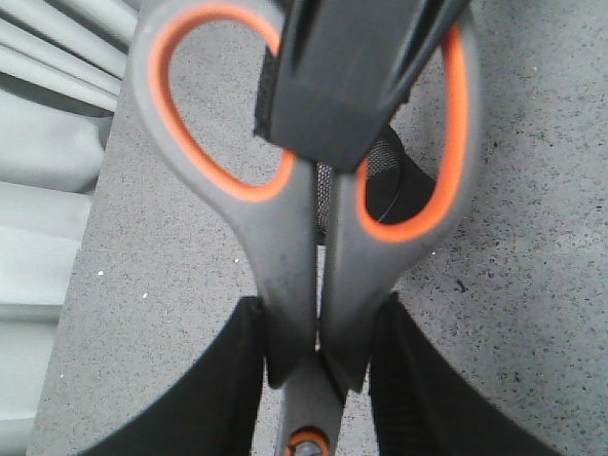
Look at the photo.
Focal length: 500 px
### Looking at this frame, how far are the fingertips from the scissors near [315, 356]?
0.7 cm

